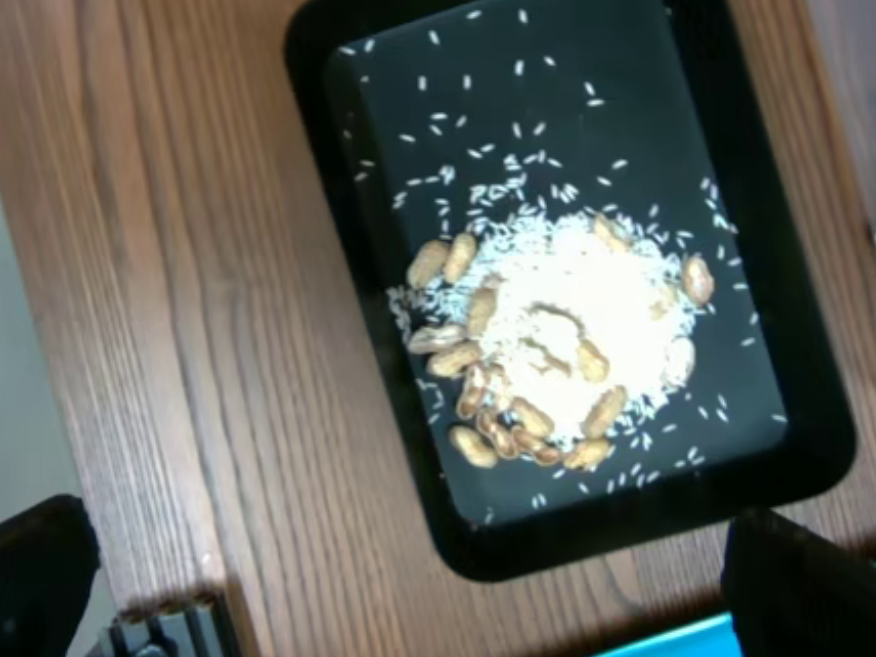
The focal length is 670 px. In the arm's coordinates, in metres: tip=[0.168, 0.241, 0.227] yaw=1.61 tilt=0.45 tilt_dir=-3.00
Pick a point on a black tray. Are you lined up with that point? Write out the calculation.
Black tray: pixel (639, 9)
Going straight down, the gripper lands at: (432, 362)
Error right in the picture ≈ 0.098 m
Error up in the picture ≈ 0.170 m
Picture right, in the arm's axes = (cos(yaw), sin(yaw)) = (cos(1.61), sin(1.61)) = (-0.039, 0.999)
Picture up, in the arm's axes = (-sin(yaw), cos(yaw)) = (-0.999, -0.039)
Move = error right × picture right + error up × picture up = 0.098 × (-0.039, 0.999) + 0.170 × (-0.999, -0.039) = (-0.174, 0.091) m
Goal = tip + move = (0.168, 0.241) + (-0.174, 0.091) = (-0.006, 0.332) m
Length of the move = √((-0.174)² + 0.091²) = 0.196 m
Lined up (within 0.02 m)? 0.196 ≥ 0.02, so no
